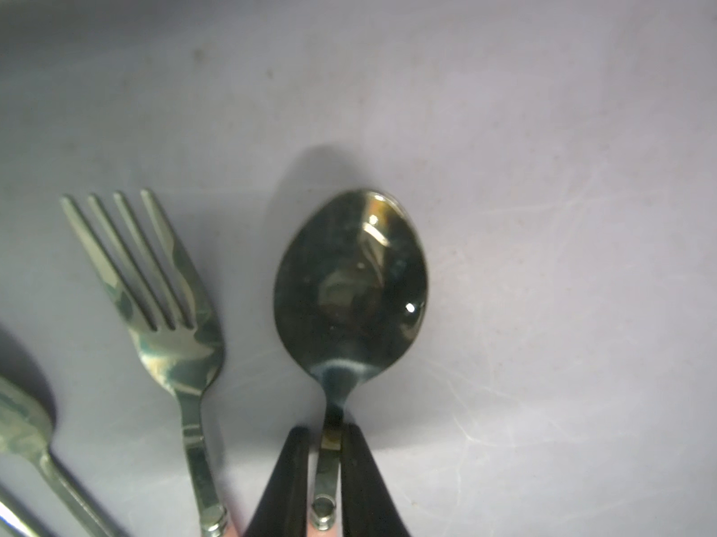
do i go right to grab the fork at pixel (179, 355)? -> no
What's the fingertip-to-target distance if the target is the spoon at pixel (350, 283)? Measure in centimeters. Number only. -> 5.2
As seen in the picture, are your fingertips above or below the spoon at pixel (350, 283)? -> below
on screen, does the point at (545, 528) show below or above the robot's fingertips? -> below
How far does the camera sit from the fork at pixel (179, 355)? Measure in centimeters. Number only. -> 8.3
